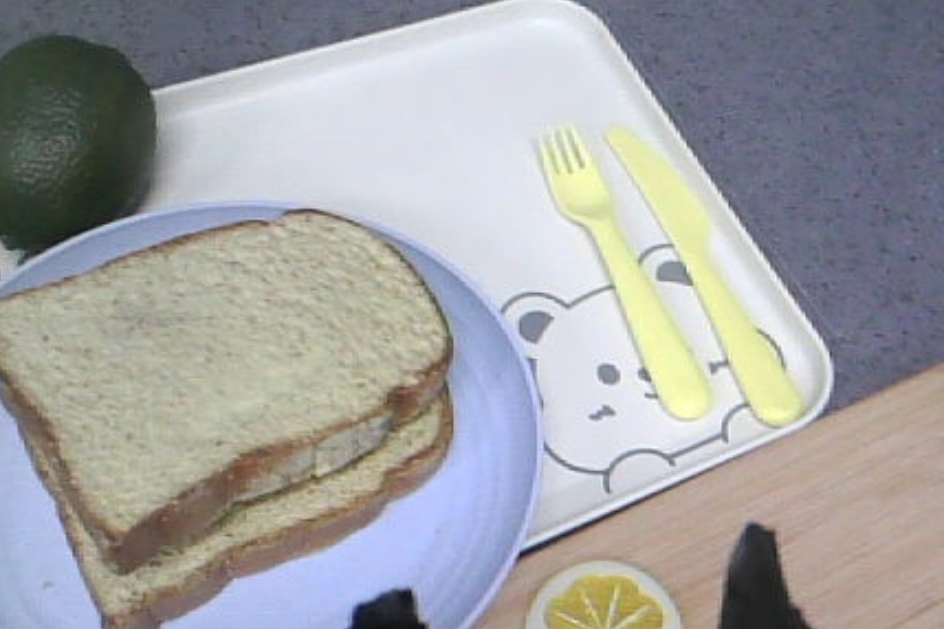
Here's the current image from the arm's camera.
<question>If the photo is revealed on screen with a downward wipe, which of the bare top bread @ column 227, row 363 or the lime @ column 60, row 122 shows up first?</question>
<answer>the lime</answer>
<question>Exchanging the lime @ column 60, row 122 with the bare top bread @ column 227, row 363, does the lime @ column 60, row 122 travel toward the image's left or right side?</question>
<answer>right</answer>
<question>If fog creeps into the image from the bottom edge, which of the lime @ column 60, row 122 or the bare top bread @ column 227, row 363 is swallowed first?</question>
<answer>the bare top bread</answer>
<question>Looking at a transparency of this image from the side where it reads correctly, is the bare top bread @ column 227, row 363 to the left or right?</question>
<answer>left</answer>
